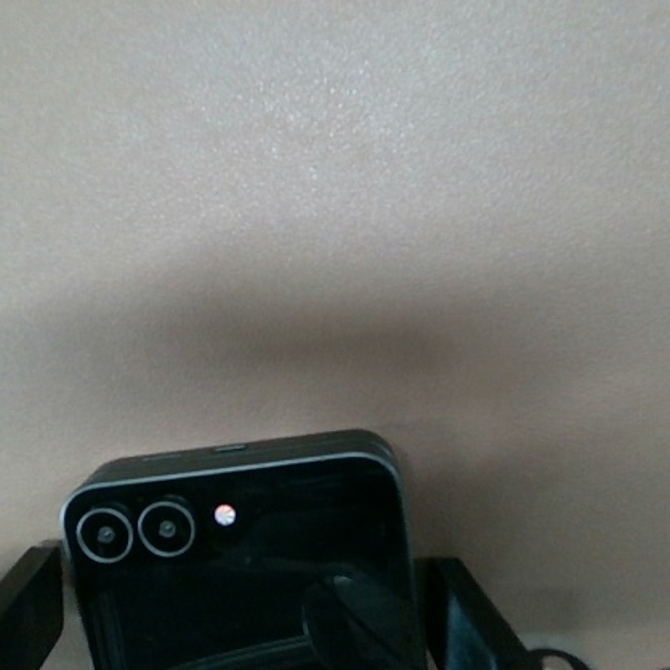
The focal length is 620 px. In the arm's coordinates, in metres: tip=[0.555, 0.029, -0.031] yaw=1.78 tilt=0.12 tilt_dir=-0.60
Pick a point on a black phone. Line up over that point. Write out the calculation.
Black phone: at (246, 571)
Spot straight below the gripper: (246, 564)
Offset right in the picture ~ 0.006 m
Offset up in the picture ~ 0.018 m
Picture right, in the arm's axes = (cos(yaw), sin(yaw)) = (cos(1.78), sin(1.78)) = (-0.208, 0.978)
Picture up, in the arm's axes = (-sin(yaw), cos(yaw)) = (-0.978, -0.208)
Move = offset right * picture right + offset up * picture up = 0.006 * (-0.208, 0.978) + 0.018 * (-0.978, -0.208) = (-0.019, 0.002) m
Target = tip + move = (0.555, 0.029) + (-0.019, 0.002) = (0.536, 0.031) m
Length of the move = sqrt((-0.019)**2 + 0.002**2) = 0.019 m
Lined up already (within 0.02 m)? 0.019 < 0.02, so yes
